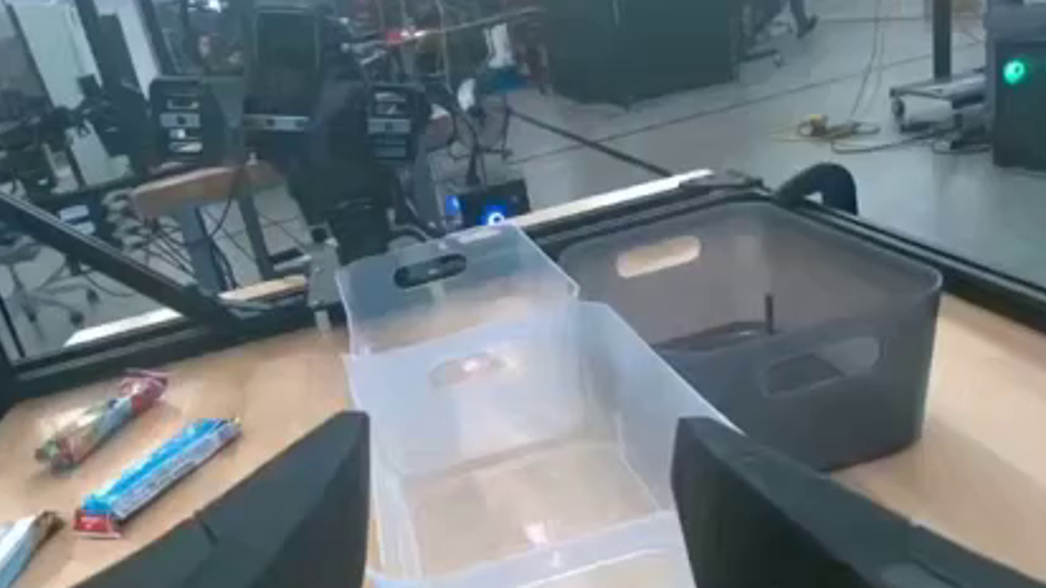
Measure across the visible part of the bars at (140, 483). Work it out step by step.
Actual span ≈ 11.9 cm
Edges: (82, 530), (222, 418)
Span in pixels = √((222 - 82)² + (530 - 418)²) = 179 px
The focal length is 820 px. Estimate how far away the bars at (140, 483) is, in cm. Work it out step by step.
Depth = focal length × actual span / span in pixels = 820 × 11.9 / 179 = 54.5 cm
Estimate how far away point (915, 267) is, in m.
0.386
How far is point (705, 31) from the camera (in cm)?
437.6
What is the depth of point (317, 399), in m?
0.613
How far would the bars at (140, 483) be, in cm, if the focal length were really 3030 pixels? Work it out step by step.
Depth = focal length × actual span / span in pixels = 3030 × 11.9 / 179 = 201.4 cm
